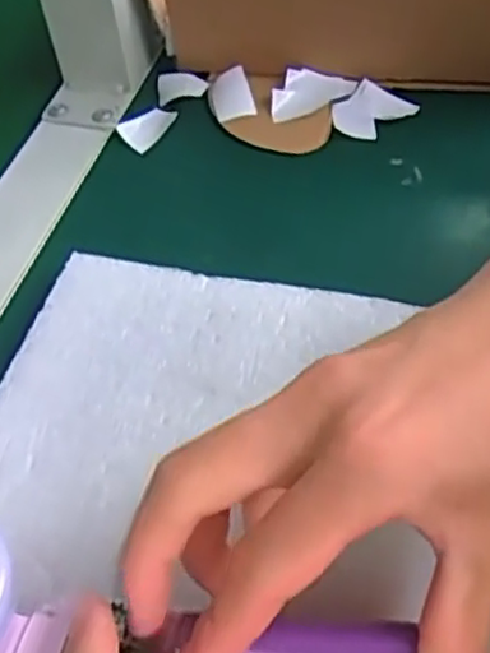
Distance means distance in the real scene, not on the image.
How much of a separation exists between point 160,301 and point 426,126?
6.69 inches

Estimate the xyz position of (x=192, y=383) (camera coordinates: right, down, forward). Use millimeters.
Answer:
(-19, 21, 321)

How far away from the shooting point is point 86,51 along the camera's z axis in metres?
0.435

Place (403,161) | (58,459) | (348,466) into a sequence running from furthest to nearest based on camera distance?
(403,161), (58,459), (348,466)

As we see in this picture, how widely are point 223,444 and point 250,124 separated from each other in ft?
0.778

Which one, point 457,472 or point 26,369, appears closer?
point 457,472

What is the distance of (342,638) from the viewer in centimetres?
23.5

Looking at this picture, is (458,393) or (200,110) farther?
(200,110)

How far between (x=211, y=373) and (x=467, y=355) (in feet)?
0.410

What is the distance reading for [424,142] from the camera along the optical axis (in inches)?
16.04

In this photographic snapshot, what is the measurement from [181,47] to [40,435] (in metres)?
0.228

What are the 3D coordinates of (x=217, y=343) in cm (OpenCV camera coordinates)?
(-1.0, 0.6, 33.0)

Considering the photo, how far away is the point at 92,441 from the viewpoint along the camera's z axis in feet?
1.016

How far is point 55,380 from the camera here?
0.326m

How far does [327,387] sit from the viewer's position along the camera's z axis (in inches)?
8.59

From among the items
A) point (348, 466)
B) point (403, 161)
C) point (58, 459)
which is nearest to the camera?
point (348, 466)

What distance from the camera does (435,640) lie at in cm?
22.3

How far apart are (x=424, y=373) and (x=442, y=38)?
249mm

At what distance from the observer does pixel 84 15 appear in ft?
1.379

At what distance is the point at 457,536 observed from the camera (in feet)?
0.718

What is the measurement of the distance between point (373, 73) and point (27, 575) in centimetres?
29.0

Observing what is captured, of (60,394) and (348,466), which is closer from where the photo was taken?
(348,466)

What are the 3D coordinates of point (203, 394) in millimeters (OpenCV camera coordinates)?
(-15, 25, 318)
